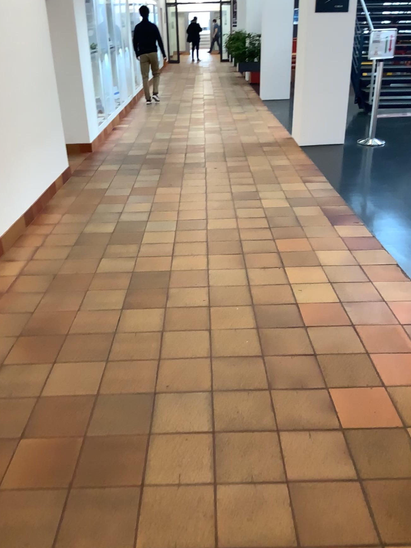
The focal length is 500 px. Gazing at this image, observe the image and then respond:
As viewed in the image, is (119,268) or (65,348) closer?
(65,348)

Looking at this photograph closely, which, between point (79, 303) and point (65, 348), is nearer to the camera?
point (65, 348)

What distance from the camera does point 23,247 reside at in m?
3.70

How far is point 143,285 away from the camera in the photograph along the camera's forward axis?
314 cm

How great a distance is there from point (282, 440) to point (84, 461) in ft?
2.45

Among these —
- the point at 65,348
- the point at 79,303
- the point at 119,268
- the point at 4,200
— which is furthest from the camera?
the point at 4,200

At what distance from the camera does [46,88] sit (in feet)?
15.8

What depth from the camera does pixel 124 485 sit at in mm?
1774

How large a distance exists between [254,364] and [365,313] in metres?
0.79

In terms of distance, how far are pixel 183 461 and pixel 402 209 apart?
3.19 meters

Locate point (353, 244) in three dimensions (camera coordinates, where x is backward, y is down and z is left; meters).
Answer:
(-3.66, -0.21, -1.08)

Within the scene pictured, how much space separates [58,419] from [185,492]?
2.15ft

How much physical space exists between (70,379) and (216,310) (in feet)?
2.96

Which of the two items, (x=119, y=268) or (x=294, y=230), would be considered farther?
(x=294, y=230)

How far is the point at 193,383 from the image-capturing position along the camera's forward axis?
2.27m

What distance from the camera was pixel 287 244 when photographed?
367cm

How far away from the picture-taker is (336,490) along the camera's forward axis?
1.74m

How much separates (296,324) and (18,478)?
4.99ft

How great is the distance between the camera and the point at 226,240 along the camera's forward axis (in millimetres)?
3770

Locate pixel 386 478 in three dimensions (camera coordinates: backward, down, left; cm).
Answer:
(-178, 71, -63)

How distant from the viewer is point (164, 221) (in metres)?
4.16

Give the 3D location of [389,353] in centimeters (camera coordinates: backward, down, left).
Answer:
(-244, 38, -89)

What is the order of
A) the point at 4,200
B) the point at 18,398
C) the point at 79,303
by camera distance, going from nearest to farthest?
the point at 18,398, the point at 79,303, the point at 4,200
